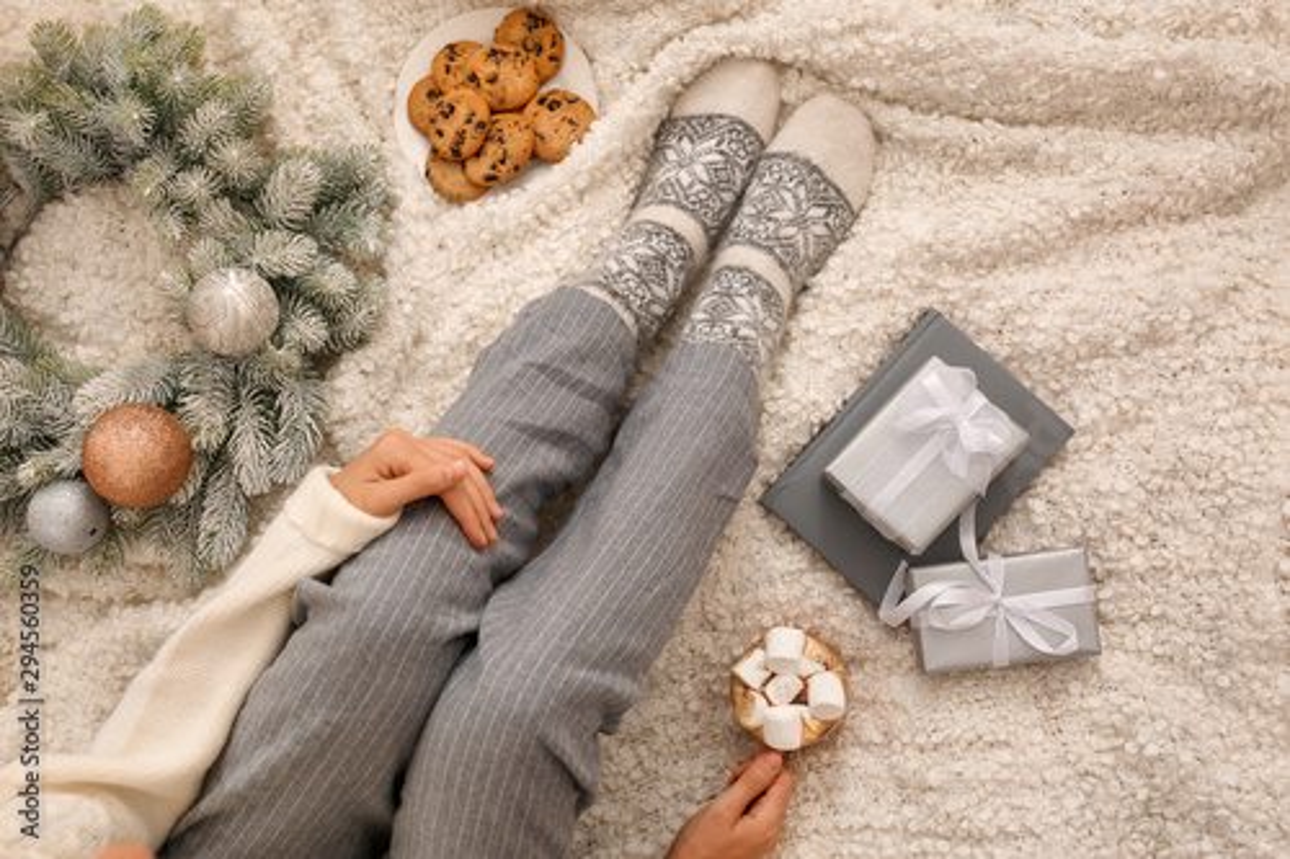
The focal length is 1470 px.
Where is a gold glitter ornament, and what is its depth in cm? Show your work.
Location: (138, 455)
Edge pixels: (81, 465), (192, 444)
Span in the image = sqrt((192 - 81)**2 + (465 - 444)**2) = 113 px
Physical span ~ 7.5 cm
Distance = focal length * physical span / span in the image = 1470 * 7.5 / 113 = 97.6 cm
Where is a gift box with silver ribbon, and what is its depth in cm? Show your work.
Location: (997, 607)
Edge pixels: (878, 610), (1095, 607)
Span in the image = sqrt((1095 - 878)**2 + (610 - 607)**2) = 217 px
Physical span ~ 16.3 cm
Distance = focal length * physical span / span in the image = 1470 * 16.3 / 217 = 110.4 cm
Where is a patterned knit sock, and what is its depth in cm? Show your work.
Location: (687, 192)
Edge pixels: (623, 318), (757, 60)
Span in the image = sqrt((757 - 623)**2 + (318 - 60)**2) = 291 px
Physical span ~ 23.2 cm
Distance = focal length * physical span / span in the image = 1470 * 23.2 / 291 = 117.2 cm
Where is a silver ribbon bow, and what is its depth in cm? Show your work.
Location: (986, 604)
Edge pixels: (891, 584), (1074, 628)
Span in the image = sqrt((1074 - 891)**2 + (628 - 584)**2) = 188 px
Physical span ~ 14.1 cm
Distance = focal length * physical span / span in the image = 1470 * 14.1 / 188 = 110.2 cm
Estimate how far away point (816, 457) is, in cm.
113.4
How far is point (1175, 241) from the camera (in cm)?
115.2
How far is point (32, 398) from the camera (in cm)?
102.2
